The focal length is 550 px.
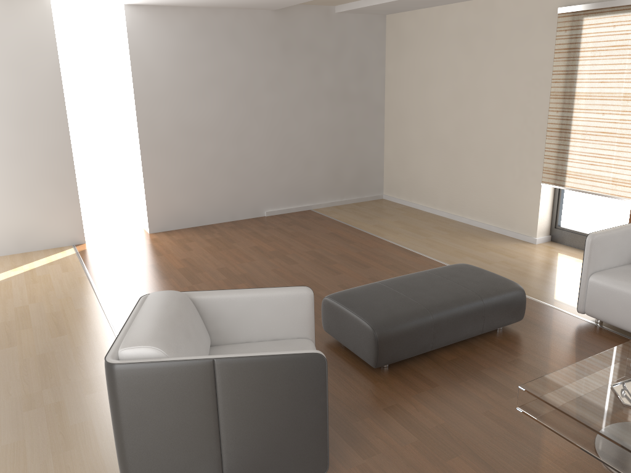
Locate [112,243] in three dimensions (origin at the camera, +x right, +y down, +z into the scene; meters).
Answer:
(-2.26, 0.08, 6.09)

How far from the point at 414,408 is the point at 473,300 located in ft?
3.05

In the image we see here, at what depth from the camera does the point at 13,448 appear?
2.72 m

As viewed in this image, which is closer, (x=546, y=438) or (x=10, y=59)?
(x=546, y=438)

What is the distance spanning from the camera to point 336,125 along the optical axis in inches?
289

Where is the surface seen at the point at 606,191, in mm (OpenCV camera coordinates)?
(2648, -406, 4969)

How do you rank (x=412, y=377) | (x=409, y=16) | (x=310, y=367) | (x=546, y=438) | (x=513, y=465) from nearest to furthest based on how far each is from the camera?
(x=310, y=367), (x=513, y=465), (x=546, y=438), (x=412, y=377), (x=409, y=16)

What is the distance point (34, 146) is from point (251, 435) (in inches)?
181

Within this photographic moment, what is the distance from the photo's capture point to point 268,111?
682cm

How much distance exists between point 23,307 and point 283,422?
10.1ft

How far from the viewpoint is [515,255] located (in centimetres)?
542

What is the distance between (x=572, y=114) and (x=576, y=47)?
1.97 feet

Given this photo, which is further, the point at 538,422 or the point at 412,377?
the point at 412,377

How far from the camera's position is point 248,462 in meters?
2.36

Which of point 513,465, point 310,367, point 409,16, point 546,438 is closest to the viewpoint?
point 310,367

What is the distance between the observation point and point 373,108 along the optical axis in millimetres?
7569

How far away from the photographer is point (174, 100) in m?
6.22

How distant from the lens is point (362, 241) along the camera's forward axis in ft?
19.6

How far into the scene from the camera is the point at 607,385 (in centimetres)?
261

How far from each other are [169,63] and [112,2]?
0.81m

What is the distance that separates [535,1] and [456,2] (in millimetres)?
1090

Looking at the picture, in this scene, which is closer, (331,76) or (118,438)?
(118,438)

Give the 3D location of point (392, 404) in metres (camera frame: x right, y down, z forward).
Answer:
(0.42, 0.93, 3.02)
